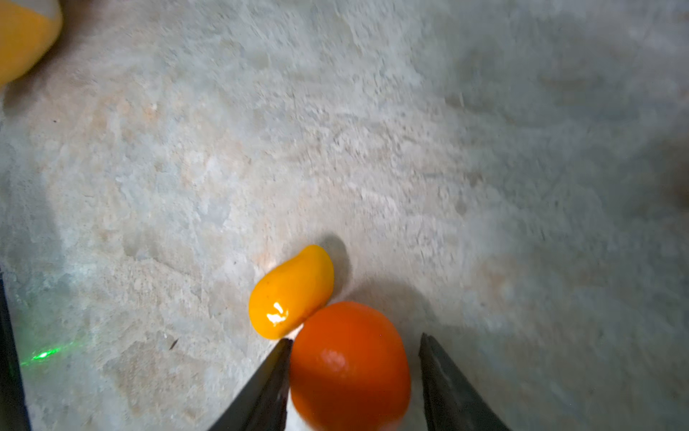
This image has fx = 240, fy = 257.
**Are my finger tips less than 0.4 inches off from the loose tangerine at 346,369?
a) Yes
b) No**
b

